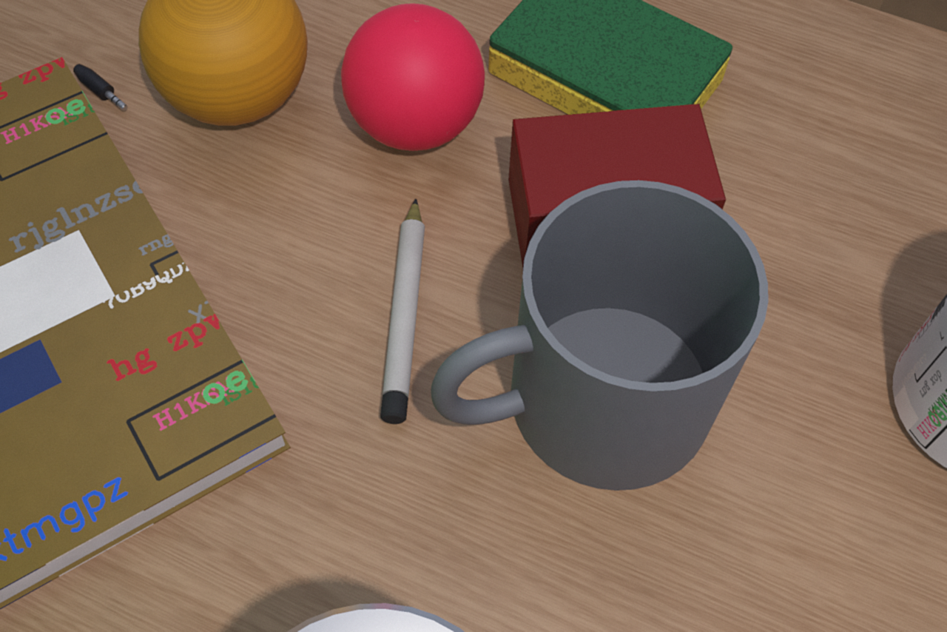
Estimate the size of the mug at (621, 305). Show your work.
Actual size: about 12.4 cm
Endpoints: (542, 460), (681, 189)
Apparent size = sqrt((681 - 542)^2 + (460 - 189)^2) = 305 px
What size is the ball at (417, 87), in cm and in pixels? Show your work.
Actual size: about 6.5 cm
Endpoints: (380, 11), (445, 142)
Apparent size = sqrt((445 - 380)^2 + (142 - 11)^2) = 146 px
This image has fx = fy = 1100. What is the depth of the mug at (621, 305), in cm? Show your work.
Depth = focal length * actual size / apparent size = 1100 * 12.4 / 305 = 44.7 cm
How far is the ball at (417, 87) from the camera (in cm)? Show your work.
Depth = focal length * actual size / apparent size = 1100 * 6.5 / 146 = 49.0 cm
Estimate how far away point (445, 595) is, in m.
0.427
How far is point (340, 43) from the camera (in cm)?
56.5
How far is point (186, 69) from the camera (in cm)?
48.5
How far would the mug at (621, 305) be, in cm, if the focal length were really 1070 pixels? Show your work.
Depth = focal length * actual size / apparent size = 1070 * 12.4 / 305 = 43.5 cm
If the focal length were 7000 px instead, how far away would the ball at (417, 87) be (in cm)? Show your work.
Depth = focal length * actual size / apparent size = 7000 * 6.5 / 146 = 311.6 cm
